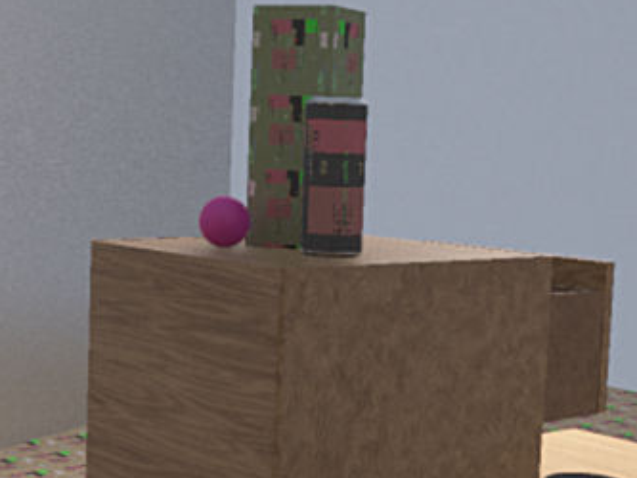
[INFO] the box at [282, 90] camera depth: 1.30 m
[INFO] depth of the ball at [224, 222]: 1.27 m
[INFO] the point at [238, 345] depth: 1.16 m
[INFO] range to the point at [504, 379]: 1.31 m
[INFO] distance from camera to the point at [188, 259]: 1.21 m
